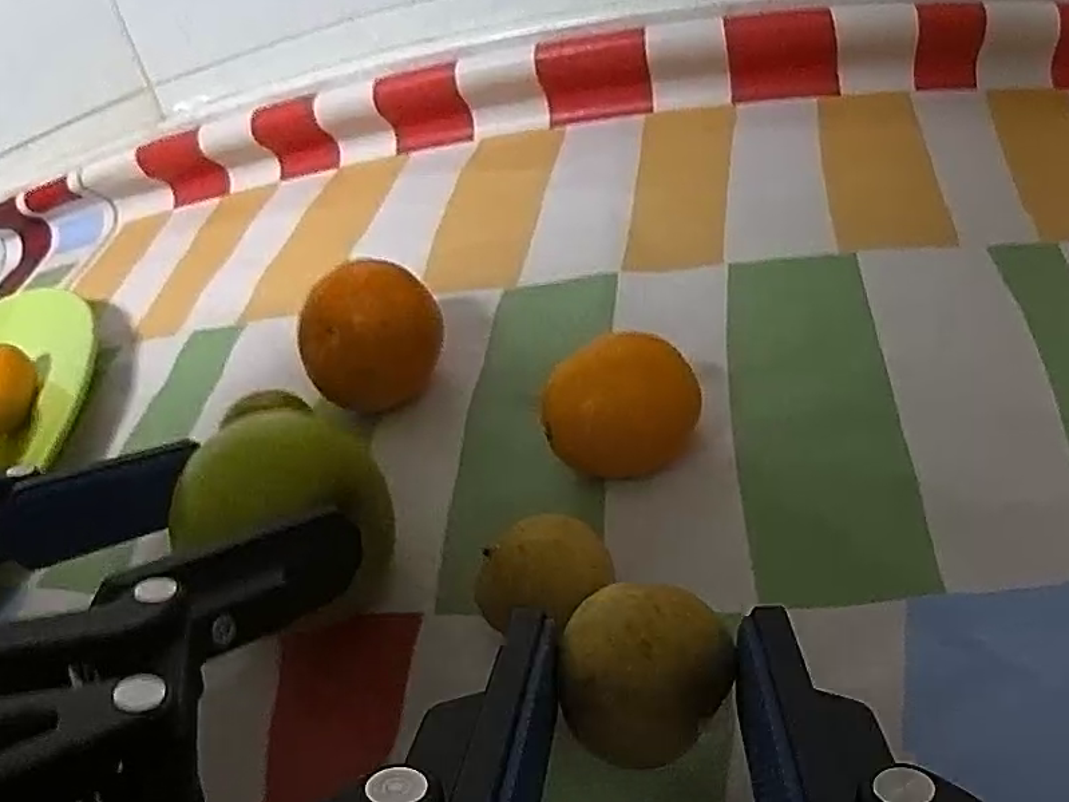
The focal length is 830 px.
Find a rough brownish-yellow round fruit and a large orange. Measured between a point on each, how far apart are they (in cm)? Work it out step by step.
Rough brownish-yellow round fruit: pixel (549, 561), depth ≈ 15.3 cm
Large orange: pixel (369, 319), depth ≈ 20.2 cm
Gap in the image plane ≈ 7.4 cm
Depth gap = 20.2 − 15.3 = 4.9 cm
Straight-line distance = √(gap in the image plane² + depth gap²) = √(7.4² + 4.9²) = 8.9 cm
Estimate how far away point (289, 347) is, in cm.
25.6
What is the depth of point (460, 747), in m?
0.085
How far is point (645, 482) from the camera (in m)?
0.190
